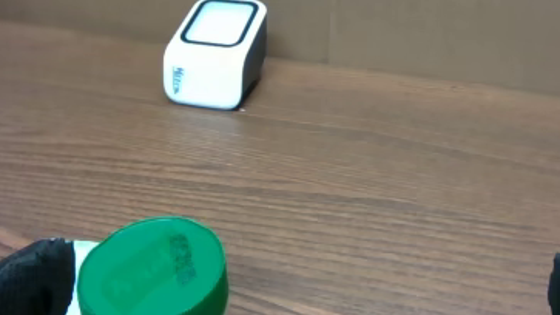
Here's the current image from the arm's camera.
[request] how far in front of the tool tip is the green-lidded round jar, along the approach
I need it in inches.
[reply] about 3.7 inches
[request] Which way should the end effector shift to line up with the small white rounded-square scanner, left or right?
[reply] left
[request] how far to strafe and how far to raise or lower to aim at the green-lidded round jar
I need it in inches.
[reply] 2.9 inches to the left, 3.9 inches down
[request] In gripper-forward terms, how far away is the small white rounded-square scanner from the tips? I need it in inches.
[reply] about 16.5 inches
